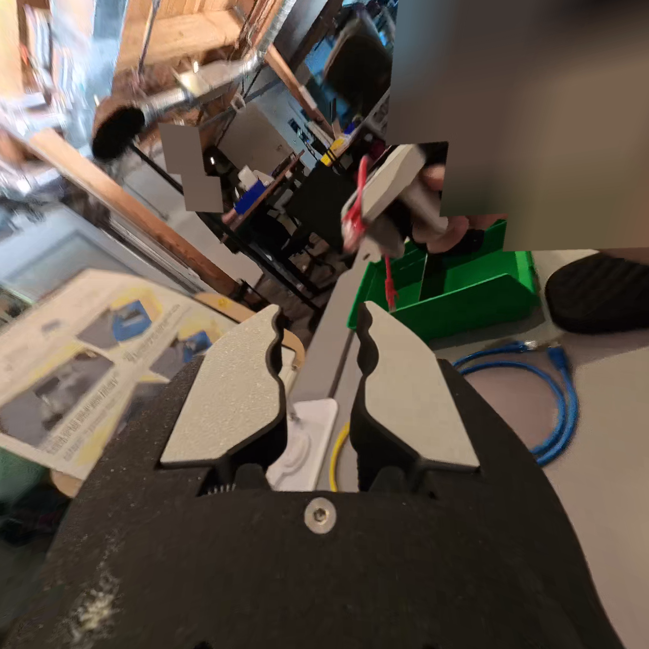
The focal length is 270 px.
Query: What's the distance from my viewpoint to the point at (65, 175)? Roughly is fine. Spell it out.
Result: Two hundred forty-four centimetres.
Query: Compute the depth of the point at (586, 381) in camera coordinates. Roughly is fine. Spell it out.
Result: Thirty centimetres.
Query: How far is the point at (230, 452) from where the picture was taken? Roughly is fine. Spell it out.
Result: Six centimetres.
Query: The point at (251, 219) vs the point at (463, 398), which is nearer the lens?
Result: The point at (463, 398).
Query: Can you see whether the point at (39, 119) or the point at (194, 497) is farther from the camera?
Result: The point at (39, 119).
